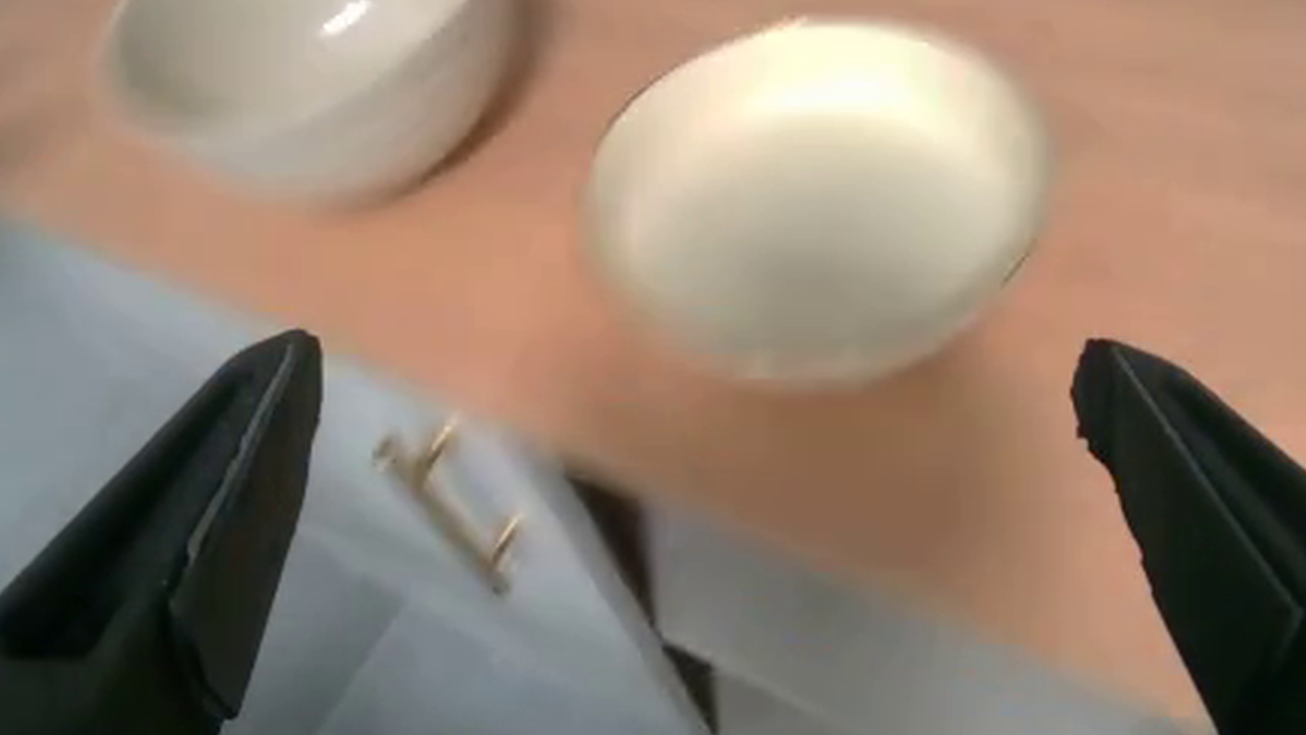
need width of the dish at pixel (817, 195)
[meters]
0.140
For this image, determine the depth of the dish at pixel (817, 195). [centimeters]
32.5
